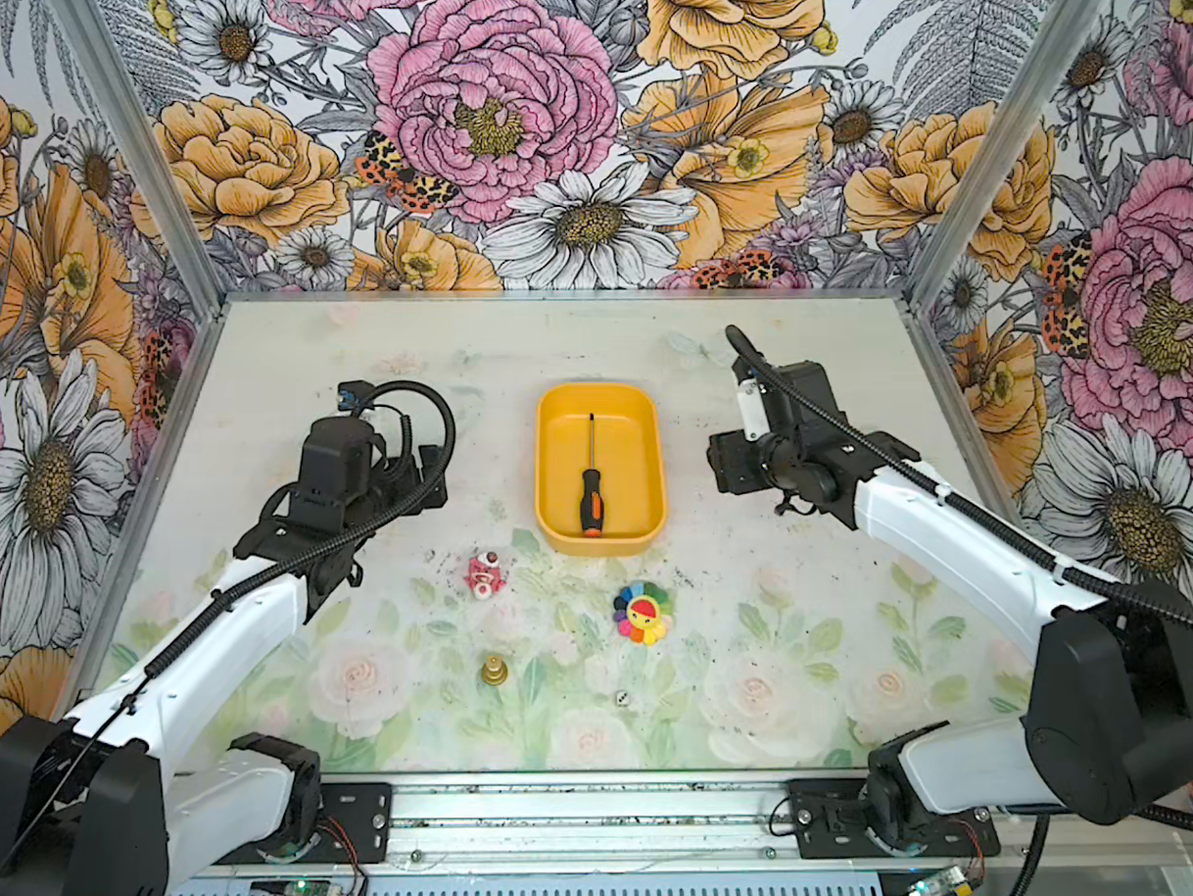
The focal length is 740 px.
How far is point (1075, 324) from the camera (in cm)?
92.9
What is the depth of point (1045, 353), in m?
0.99
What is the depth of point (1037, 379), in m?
1.00
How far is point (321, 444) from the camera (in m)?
0.65
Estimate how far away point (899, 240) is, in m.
1.20
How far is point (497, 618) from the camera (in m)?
0.90
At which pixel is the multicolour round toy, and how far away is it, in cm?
(643, 610), 88.0 cm
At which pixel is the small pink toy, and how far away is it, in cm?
(485, 578), 88.0 cm
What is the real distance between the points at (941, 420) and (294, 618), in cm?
94.4
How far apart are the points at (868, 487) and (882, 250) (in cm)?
74.7
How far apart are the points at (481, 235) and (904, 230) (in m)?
0.68
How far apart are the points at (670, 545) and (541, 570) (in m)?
0.17
